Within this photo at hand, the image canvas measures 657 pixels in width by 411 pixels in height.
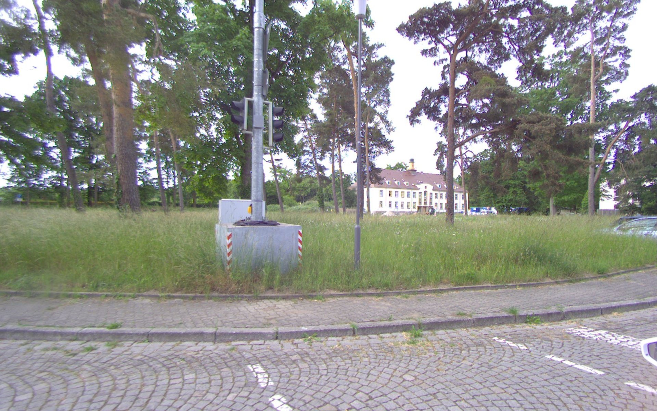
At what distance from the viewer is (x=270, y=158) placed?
4786cm

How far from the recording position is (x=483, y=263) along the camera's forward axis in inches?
280

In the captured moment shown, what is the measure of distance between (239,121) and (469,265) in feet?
17.8

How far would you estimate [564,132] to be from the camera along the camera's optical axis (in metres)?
14.6

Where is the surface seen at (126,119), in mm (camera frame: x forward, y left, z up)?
(10612, 6454, 2666)

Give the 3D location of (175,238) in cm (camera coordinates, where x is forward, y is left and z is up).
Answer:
(644, 298, -55)

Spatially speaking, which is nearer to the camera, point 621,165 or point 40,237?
point 40,237

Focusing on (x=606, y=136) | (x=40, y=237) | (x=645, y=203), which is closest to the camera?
(x=40, y=237)

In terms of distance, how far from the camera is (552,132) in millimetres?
14465

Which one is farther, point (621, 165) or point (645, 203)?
point (645, 203)

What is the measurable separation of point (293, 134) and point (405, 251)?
1558 centimetres

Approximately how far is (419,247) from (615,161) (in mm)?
61172

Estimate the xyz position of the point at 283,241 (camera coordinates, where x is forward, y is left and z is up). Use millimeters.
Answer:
(6401, 898, -606)

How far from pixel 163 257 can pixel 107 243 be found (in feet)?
4.82

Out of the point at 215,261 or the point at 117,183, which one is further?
the point at 117,183

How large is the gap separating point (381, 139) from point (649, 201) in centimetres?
5401

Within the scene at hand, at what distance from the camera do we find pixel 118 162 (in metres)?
10.7

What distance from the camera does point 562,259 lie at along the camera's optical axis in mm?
7517

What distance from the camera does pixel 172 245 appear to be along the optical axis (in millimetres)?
6146

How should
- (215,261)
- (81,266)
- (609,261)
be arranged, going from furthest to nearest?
(609,261), (81,266), (215,261)

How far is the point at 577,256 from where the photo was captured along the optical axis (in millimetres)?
8449

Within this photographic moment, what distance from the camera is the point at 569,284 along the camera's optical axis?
269 inches

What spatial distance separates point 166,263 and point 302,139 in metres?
56.3
